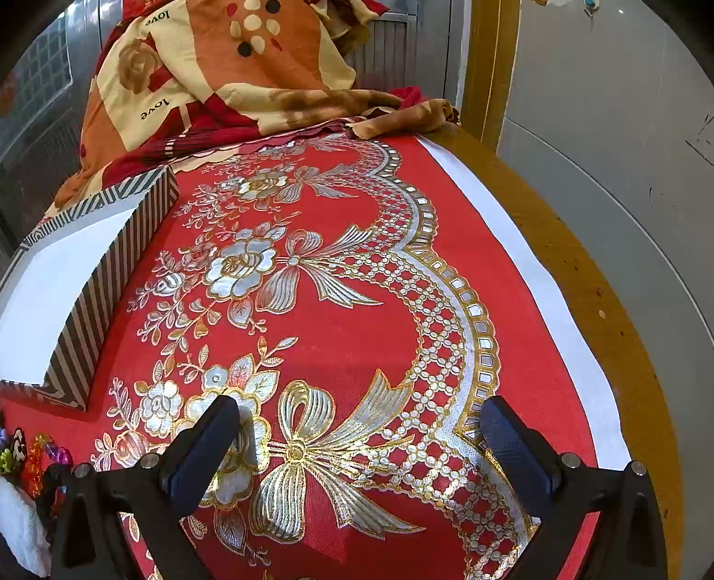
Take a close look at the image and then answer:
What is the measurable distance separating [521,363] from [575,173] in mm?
456

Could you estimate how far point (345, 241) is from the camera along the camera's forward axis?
181mm

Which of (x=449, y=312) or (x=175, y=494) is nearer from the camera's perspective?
(x=175, y=494)

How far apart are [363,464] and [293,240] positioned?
0.460 feet

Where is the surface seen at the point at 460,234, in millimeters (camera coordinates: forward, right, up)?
(187, 72, 40)

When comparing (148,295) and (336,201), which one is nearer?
(148,295)

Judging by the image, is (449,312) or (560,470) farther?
(449,312)

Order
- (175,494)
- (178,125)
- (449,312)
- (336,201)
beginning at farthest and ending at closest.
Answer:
1. (178,125)
2. (336,201)
3. (449,312)
4. (175,494)

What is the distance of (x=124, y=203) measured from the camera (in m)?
0.227

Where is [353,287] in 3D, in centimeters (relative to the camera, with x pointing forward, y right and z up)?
(15.5, -0.2, 0.2)

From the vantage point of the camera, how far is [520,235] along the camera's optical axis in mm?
188

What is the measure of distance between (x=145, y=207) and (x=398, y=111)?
0.981ft

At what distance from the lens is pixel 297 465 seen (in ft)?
0.311

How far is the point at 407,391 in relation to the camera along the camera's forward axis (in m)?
0.116

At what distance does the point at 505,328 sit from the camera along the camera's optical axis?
0.136 m

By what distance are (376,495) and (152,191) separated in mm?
266

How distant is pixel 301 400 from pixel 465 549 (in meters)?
0.096

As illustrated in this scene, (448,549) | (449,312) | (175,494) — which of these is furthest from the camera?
(449,312)

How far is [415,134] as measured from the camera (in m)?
0.325

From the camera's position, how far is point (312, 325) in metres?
0.139

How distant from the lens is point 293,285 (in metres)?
0.157

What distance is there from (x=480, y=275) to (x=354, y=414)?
11.1cm

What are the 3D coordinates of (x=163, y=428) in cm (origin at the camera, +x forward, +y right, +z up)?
(10.0, -9.3, -6.3)
